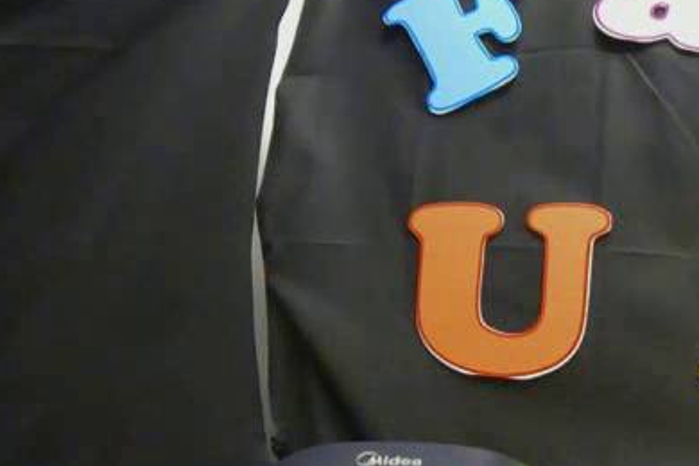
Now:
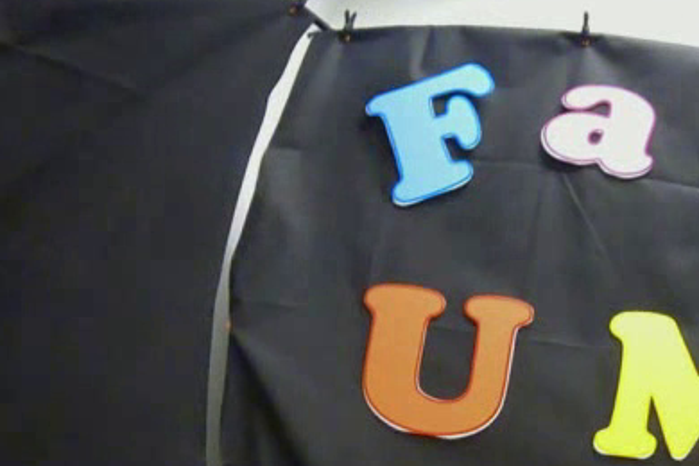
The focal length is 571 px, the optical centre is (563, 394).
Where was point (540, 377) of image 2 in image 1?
[628, 296]
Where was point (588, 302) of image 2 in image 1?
[679, 200]
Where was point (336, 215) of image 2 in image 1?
[367, 137]
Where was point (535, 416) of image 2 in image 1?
[626, 345]
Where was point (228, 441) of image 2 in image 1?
[280, 404]
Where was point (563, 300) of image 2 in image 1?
[648, 200]
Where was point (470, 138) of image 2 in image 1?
[509, 31]
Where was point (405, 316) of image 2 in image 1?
[458, 237]
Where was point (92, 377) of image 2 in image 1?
[103, 353]
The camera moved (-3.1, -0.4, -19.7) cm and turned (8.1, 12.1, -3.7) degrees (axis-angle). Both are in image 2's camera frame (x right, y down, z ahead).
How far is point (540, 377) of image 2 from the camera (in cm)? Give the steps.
In image 1: (628, 296)
Lens distortion: too large to triangulate
Estimated depth ≈ 103.2 cm
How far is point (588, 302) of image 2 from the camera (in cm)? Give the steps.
In image 1: (679, 200)
Lens distortion: too large to triangulate
Estimated depth ≈ 103.5 cm
